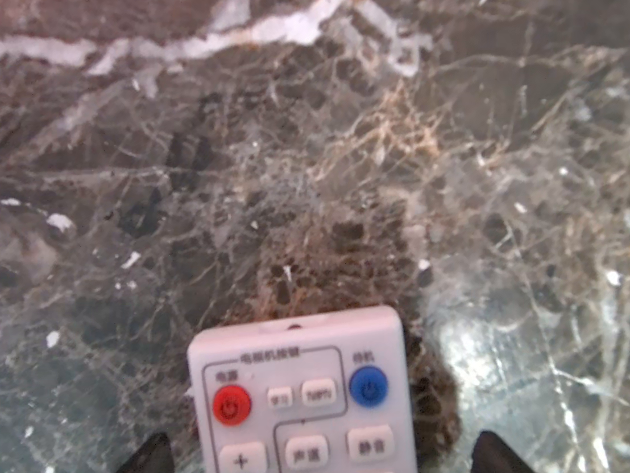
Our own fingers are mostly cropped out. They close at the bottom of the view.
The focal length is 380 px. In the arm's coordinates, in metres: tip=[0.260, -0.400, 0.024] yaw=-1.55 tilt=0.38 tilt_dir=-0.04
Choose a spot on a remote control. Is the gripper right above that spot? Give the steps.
Remote control: pixel (301, 384)
Spot straight below the gripper: (315, 455)
Offset right in the image ≈ -0.004 m
Offset up in the image ≈ 0.019 m
Image right, in the arm's axes = (cos(yaw), sin(yaw)) = (cos(-1.55), sin(-1.55)) = (0.021, -1.000)
Image up, in the arm's axes = (-sin(yaw), cos(yaw)) = (1.000, 0.021)
Move = offset right * image right + offset up * image up = -0.004 * (0.021, -1.000) + 0.019 * (1.000, 0.021) = (0.019, 0.004) m
New position = tip + move = (0.260, -0.400) + (0.019, 0.004) = (0.279, -0.396) m
Length of the move = sqrt(0.019^2 + 0.004^2) = 0.019 m
Lined up (within 0.02 m)? 0.019 < 0.02, so yes
